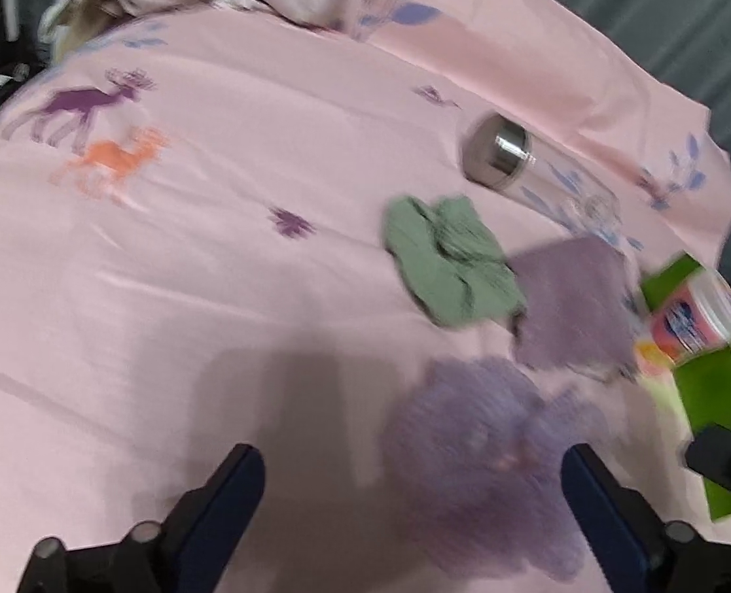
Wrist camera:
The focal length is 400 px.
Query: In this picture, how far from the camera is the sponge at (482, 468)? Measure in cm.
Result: The sponge at (482, 468) sits about 16.7 cm away.
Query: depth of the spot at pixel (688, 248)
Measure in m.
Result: It's about 0.602 m away.
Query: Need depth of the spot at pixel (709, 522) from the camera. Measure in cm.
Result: About 21.1 cm from the camera.
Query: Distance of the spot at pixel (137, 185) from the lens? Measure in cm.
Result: I'd say 20.0 cm.
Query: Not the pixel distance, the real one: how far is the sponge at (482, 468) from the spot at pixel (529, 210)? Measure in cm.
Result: Roughly 27.2 cm in a straight line.
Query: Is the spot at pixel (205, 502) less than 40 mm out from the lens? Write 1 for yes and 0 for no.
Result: 0
